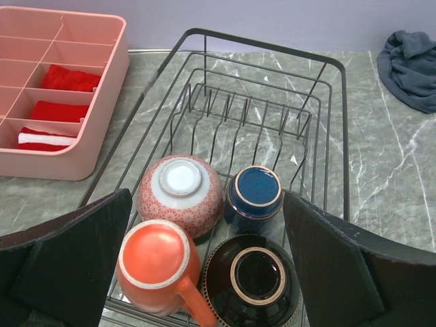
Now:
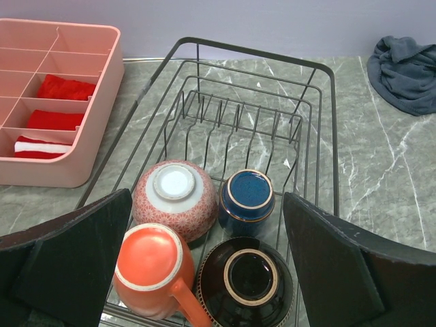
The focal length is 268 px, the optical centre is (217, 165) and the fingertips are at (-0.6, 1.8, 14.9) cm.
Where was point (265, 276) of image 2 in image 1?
[272, 276]
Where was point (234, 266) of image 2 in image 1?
[240, 264]
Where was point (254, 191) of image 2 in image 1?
[262, 188]
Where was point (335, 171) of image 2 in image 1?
[346, 168]
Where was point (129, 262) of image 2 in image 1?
[134, 259]
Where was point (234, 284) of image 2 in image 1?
[240, 283]
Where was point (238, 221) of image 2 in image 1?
[245, 218]
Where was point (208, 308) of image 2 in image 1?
[214, 306]
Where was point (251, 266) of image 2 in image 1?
[258, 264]
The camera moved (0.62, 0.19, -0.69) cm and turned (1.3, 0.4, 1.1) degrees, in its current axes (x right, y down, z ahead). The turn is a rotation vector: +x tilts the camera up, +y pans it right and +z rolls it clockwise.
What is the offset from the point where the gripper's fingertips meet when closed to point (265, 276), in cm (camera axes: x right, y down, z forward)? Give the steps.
Match in image 1: (272, 276)
Lens distortion: small
Without the rotation = (272, 276) rotated by (-1.3, -0.4, -1.1) degrees = (273, 282)
Parallax in x = 273 − 265 = 8 px, too small to triangulate
Estimated depth ≈ 26.0 cm
Right of the camera = (x − centre x) × depth ÷ focal length = (265 − 217) × 26.0 ÷ 268 = 4.7 cm
Down from the camera = (y − centre y) × depth ÷ focal length = (276 − 165) × 26.0 ÷ 268 = 10.8 cm
From the fingertips = (right, down, depth) − fingertips = (4.7, 10.8, 26.0) − (-0.6, 1.8, 14.9) = (5.3, 9.0, 11.1) cm
Would closing now pinch that exact spot? no
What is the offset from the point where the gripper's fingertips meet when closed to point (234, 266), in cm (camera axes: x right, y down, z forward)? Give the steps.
Match in image 1: (240, 264)
Lens distortion: small
Without the rotation = (240, 264) rotated by (-1.3, -0.4, -1.1) degrees = (240, 270)
Parallax in x = 240 − 234 = 6 px, too small to triangulate
Estimated depth ≈ 26.5 cm
Right of the camera = (x − centre x) × depth ÷ focal length = (234 − 217) × 26.5 ÷ 268 = 1.7 cm
Down from the camera = (y − centre y) × depth ÷ focal length = (266 − 165) × 26.5 ÷ 268 = 10.0 cm
From the fingertips = (right, down, depth) − fingertips = (1.7, 10.0, 26.5) − (-0.6, 1.8, 14.9) = (2.3, 8.2, 11.6) cm
Would closing now pinch that exact spot? no
